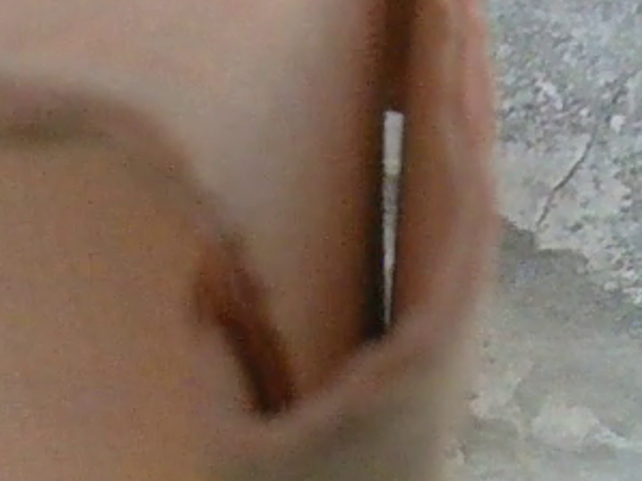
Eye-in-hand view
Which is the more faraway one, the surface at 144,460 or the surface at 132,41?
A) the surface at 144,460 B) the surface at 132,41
A

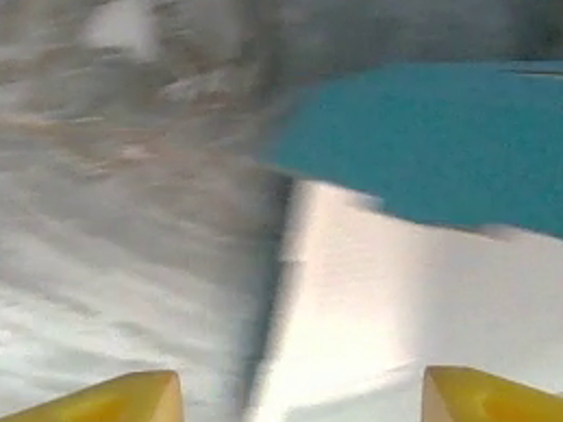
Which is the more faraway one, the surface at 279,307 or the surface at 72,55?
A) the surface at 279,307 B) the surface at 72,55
A

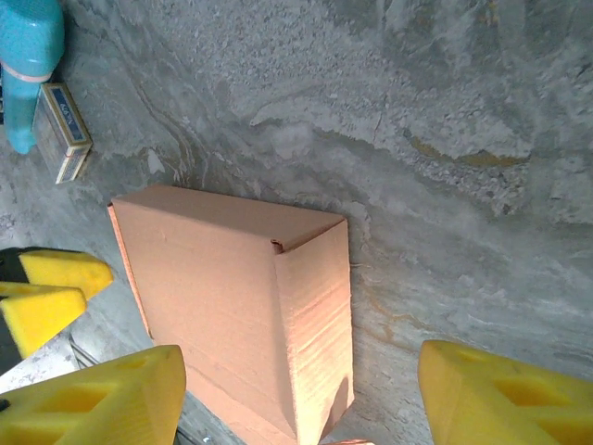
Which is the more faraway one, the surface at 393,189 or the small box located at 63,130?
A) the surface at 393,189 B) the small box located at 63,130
B

